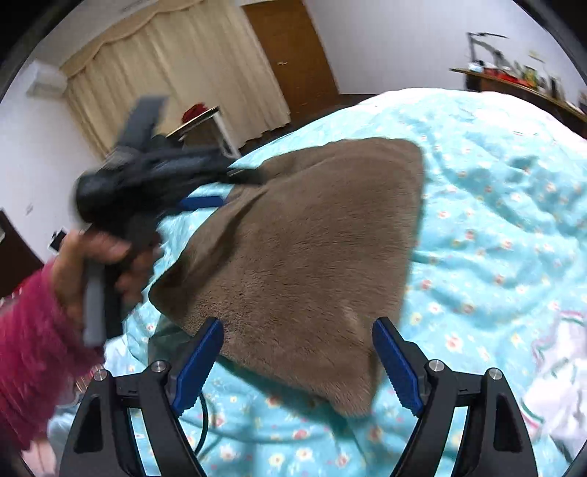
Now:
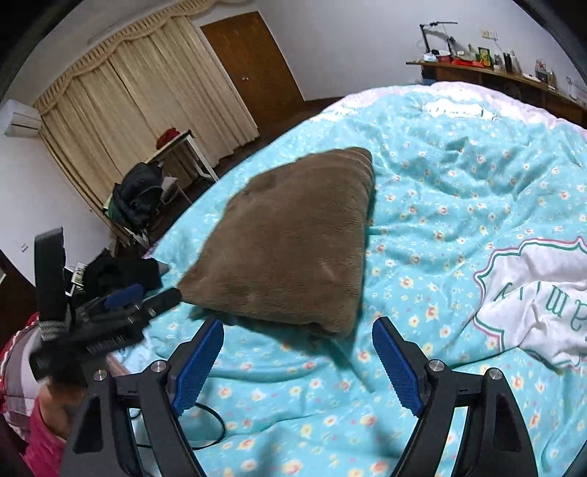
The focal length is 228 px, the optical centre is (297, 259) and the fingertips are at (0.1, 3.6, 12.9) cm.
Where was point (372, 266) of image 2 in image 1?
[411, 310]
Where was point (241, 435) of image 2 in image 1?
out of view
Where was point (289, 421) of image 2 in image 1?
out of view
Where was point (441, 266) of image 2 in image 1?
[495, 323]
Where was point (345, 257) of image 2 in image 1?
[377, 288]
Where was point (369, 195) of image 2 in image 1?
[417, 204]
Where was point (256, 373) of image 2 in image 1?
[229, 430]
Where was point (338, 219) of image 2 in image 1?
[376, 233]
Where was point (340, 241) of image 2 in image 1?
[373, 263]
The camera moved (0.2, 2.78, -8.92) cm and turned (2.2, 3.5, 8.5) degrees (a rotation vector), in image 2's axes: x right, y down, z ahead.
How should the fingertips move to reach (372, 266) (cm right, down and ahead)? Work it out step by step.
In image 1: (411, 310)
Lens distortion: large, but it has little effect on this depth
Without the rotation = (411, 310) rotated by (-2.2, -3.5, -8.5) degrees = (402, 302)
Disparity in y = 302 − 266 = 36 px
Pixels from centre = 302 − 259 = 43 px
Depth = (focal length × move down − pixels from centre × move ahead) / disparity = (228 × 2.78 − 43 × (-8.92)) / 36 = (633.84 − (-383.56)) / 36 = 1017.4 / 36 = 28.3 cm
Right of the camera ≈ 9.7 cm
Down from the camera ≈ 1.0 cm
Offset = (right, down, depth) − fingertips = (9.7, 1.0, 28.3) − (0.1, 3.6, 12.9) = (9.6, -2.6, 15.4) cm
Between the fingers? no
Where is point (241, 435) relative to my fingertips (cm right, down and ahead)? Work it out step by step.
In image 1: out of view, so can't triangulate
Estimated depth ≈ 16.6 cm
Right of the camera ≈ -5.4 cm
Down from the camera ≈ 17.0 cm
Offset = (right, down, depth) − fingertips = (-5.4, 17.0, 16.6) − (0.1, 3.6, 12.9) = (-5.5, 13.4, 3.7) cm
Between the fingers? no
